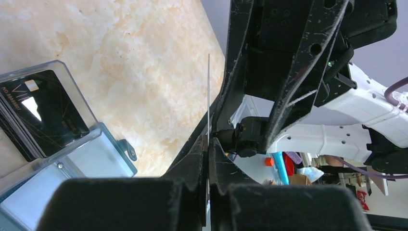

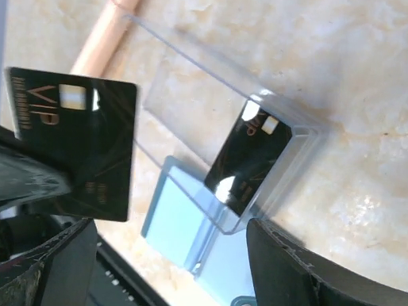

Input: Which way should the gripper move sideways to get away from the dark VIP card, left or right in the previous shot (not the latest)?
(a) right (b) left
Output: (a) right
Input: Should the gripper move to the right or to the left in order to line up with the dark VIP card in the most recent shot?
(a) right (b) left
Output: (b) left
